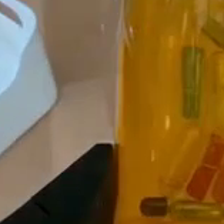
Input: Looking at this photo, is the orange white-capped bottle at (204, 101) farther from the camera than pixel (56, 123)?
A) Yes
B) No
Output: B
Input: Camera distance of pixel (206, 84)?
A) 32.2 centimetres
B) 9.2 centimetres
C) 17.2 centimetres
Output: B
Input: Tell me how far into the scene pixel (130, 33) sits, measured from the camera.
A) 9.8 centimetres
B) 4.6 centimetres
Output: A
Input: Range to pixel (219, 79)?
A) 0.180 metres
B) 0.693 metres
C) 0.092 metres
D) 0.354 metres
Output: C
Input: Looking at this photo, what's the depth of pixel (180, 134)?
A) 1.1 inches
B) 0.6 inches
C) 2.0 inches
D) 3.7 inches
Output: D
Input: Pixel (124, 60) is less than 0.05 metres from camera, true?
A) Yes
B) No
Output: B
